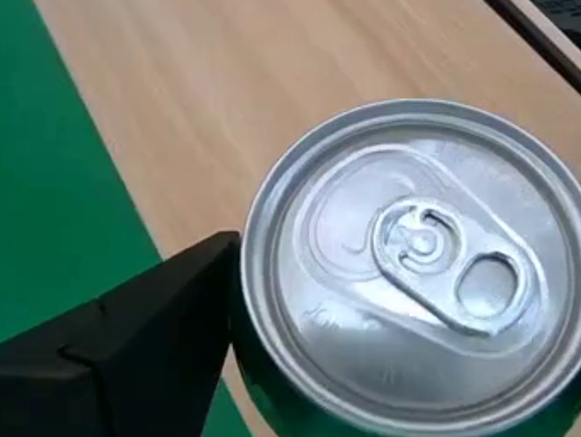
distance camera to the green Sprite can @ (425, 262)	0.085 m.
